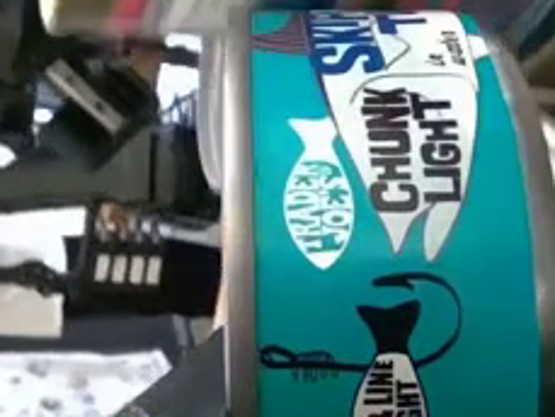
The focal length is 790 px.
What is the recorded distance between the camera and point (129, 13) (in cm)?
12.4

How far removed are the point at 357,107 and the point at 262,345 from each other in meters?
0.027

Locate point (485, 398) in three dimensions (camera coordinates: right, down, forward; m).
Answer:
(0.020, 0.019, 0.076)

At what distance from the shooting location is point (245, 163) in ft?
0.264

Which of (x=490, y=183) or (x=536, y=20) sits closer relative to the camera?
(x=490, y=183)

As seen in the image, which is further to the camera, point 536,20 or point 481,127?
point 536,20

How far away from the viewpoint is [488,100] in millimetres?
85

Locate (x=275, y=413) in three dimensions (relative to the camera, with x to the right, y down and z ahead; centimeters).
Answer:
(0.0, 1.9, 7.5)

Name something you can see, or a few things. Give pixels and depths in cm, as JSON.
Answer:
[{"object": "teal tin", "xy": [393, 340], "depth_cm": 7.5}]

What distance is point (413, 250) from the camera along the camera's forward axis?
7.6 centimetres

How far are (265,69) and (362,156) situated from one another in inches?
0.64

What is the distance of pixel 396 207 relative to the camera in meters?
0.077

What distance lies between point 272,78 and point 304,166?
0.013m

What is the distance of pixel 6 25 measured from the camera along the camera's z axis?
39.4cm

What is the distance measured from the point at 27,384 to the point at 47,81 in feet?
12.587

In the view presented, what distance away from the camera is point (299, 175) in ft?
0.259

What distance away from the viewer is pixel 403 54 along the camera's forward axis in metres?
0.090
